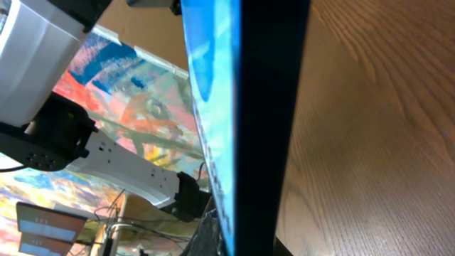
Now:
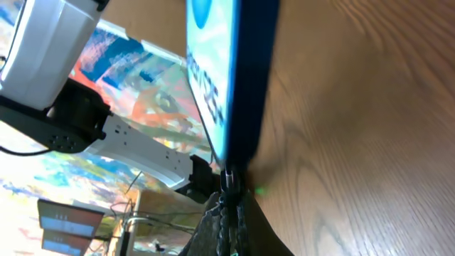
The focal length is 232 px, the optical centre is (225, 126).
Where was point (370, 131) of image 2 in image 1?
[359, 163]
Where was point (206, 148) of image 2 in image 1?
[196, 156]
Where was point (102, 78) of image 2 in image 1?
[92, 82]
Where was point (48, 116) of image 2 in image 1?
[26, 132]
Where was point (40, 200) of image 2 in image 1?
[19, 202]
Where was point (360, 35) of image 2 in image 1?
[353, 62]
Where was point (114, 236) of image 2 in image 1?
[96, 242]
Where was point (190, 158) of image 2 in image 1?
[177, 175]
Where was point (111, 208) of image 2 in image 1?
[95, 212]
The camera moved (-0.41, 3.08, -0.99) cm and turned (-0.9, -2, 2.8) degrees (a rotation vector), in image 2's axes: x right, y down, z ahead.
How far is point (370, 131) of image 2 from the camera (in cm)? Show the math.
Same point in image 1: (359, 163)
Lens distortion: small
With the camera's turn undone = (359, 163) rotated by (0.9, 2, -2.8) degrees = (371, 153)
Shift in y = 153 - 131 = 22 px
Pixels from centre = 153 - 126 = 27 px
Depth = (focal length * move down - pixels from centre * move ahead) / shift = (232 * 3.08 - 27 * (-0.99)) / 22 = (714.56 - (-26.73)) / 22 = 741.29 / 22 = 33.7 cm
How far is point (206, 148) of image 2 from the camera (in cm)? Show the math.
Same point in image 1: (196, 156)
Lens distortion: small
With the camera's turn undone = (196, 156) rotated by (0.9, 2, -2.8) degrees = (206, 153)
Shift in y = 153 - 148 = 5 px, too small to triangulate
Estimated depth ~ 133.1 cm
